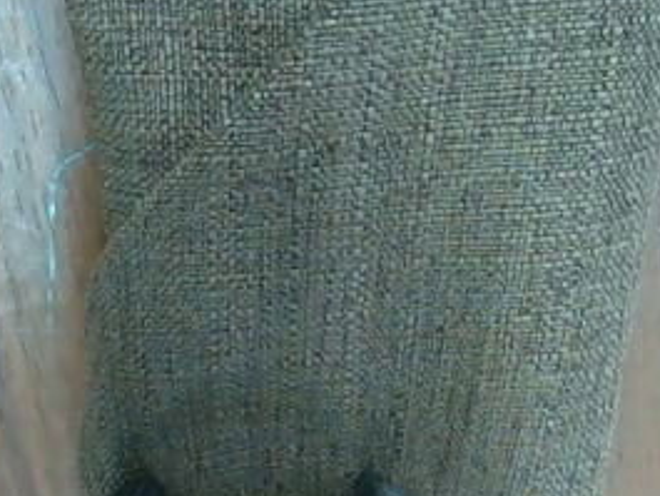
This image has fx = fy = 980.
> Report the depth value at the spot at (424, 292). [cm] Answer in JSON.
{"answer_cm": 14.6}
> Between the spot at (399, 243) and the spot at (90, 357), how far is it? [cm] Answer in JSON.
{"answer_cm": 4.8}
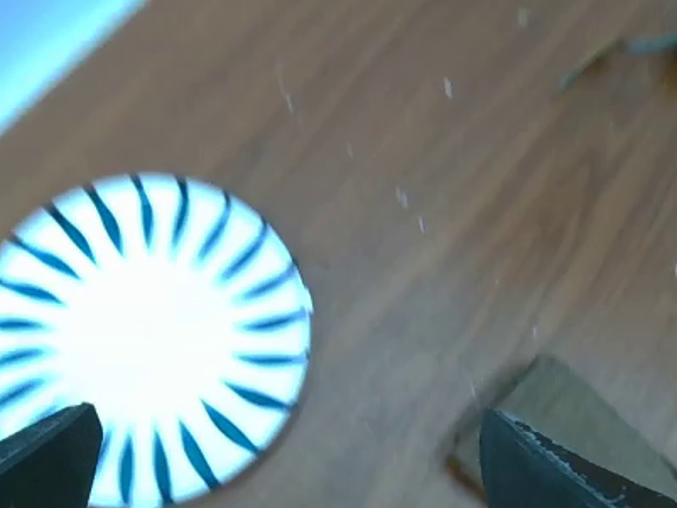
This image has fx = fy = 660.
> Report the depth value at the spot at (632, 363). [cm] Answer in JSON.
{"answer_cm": 39.6}
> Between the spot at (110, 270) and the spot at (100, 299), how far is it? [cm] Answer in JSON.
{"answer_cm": 1.9}
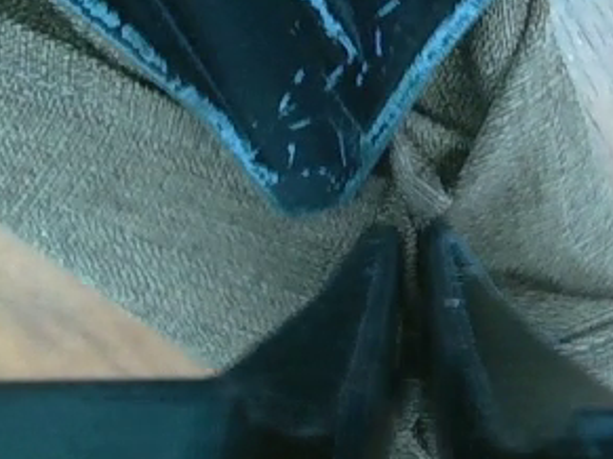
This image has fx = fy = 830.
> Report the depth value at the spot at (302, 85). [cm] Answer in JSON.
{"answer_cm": 11.6}
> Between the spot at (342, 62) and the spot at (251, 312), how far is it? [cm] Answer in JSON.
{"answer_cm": 5.7}
